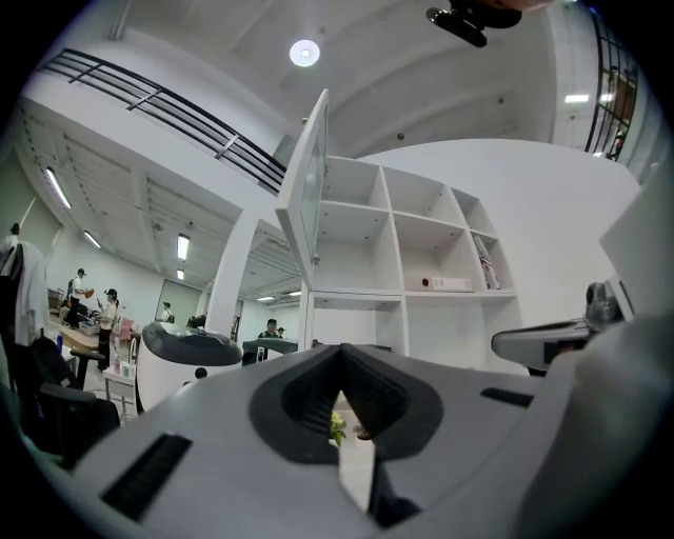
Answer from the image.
What's nearer the camera in this picture, point column 240, row 170 or point column 359, row 122? Answer: That would be point column 240, row 170.
In this photo, does point column 266, row 281 lie less than 19 feet from the point the shot was taken from? Return a boolean. Answer: True
Compare the depth of point column 221, row 206 and point column 443, row 250; which is closer to the camera? Answer: Point column 443, row 250, by the look of it.
